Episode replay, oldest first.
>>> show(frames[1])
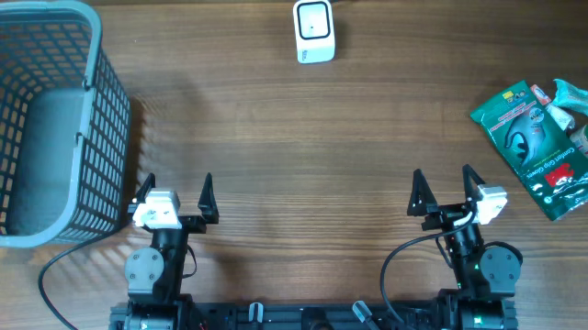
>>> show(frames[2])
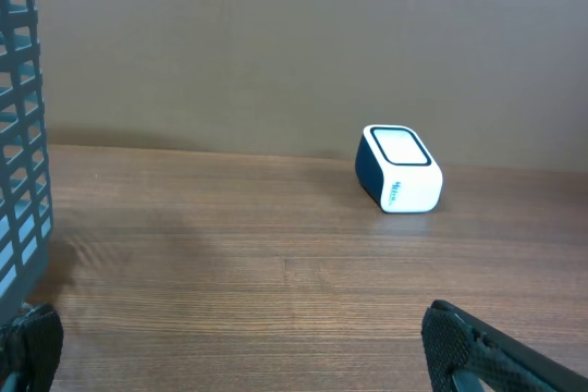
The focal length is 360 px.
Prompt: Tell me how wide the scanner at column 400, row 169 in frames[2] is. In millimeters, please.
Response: 120 mm

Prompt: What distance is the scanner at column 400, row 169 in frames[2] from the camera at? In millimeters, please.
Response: 474 mm

